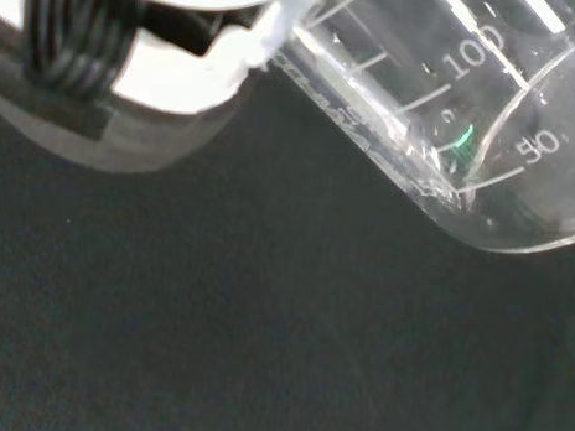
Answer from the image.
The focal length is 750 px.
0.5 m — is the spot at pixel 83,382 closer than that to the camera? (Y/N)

Y

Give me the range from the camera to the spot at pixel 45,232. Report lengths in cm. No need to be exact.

23

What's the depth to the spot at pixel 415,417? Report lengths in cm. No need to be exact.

29

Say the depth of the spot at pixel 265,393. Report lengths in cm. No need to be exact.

26

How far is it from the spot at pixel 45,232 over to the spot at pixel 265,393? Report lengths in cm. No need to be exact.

9

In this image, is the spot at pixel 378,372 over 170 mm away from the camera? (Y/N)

Y

